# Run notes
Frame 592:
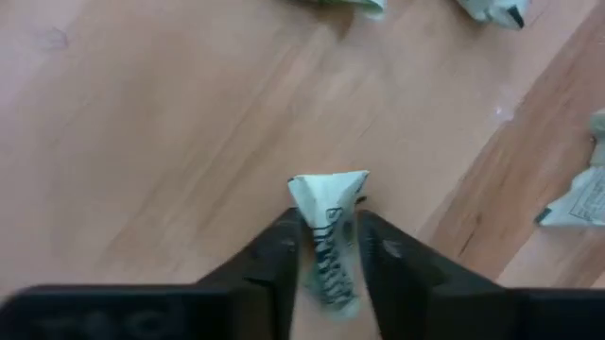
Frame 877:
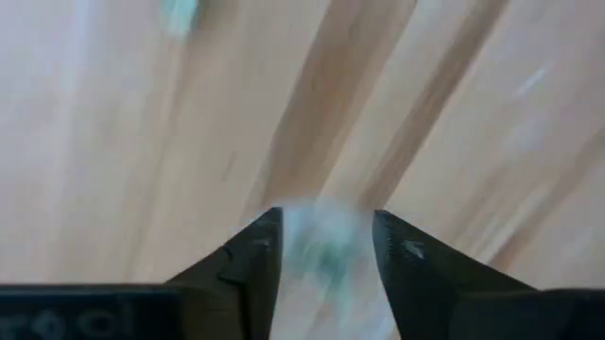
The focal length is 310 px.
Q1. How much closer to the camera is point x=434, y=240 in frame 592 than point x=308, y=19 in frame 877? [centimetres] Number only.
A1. 6.1

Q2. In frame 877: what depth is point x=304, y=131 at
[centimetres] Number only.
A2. 20.0

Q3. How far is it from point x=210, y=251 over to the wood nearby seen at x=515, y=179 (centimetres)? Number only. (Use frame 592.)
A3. 11.9

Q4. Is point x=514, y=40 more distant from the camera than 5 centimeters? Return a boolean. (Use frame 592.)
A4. True

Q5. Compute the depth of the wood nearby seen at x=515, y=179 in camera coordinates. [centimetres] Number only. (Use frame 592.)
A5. 12.0

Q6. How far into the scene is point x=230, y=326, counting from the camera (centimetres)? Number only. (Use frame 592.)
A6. 3.7

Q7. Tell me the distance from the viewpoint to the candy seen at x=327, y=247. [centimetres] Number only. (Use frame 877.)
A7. 22.8

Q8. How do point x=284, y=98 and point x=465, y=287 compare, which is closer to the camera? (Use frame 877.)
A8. point x=465, y=287

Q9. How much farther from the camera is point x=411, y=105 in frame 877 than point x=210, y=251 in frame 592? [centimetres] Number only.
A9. 8.7

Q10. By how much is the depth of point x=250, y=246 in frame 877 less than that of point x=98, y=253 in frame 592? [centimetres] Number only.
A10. 2.1

